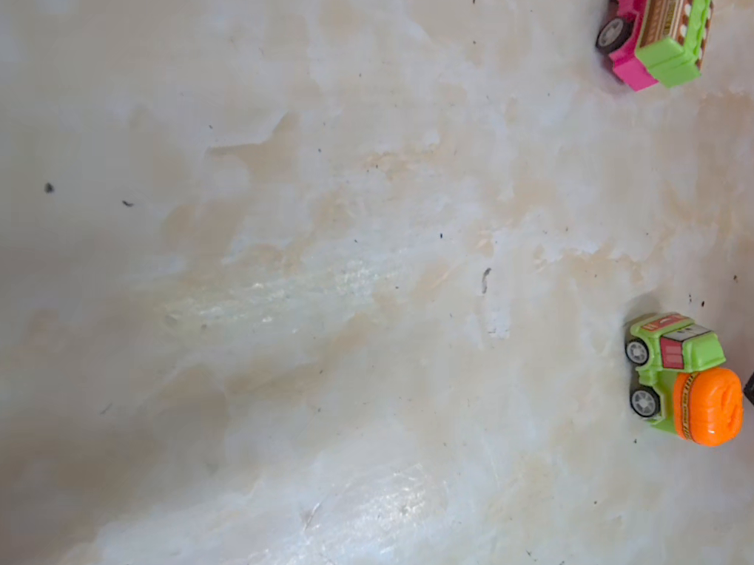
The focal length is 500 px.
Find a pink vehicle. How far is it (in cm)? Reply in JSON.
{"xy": [653, 35], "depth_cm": 18.9}
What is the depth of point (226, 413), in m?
0.138
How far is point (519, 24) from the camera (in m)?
0.189
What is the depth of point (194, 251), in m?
0.133
